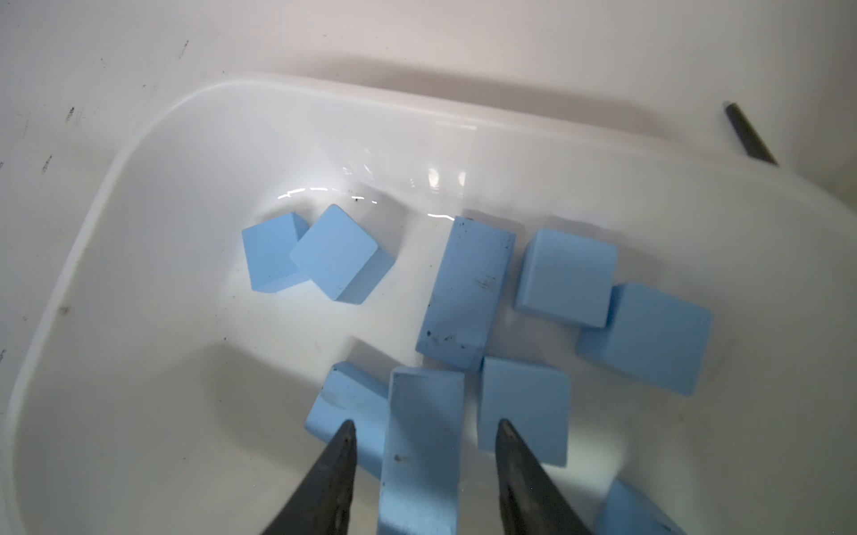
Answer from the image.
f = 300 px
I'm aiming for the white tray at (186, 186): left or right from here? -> left
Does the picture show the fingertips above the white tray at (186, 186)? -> no
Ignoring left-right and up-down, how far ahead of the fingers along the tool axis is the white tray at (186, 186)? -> 6.7 cm
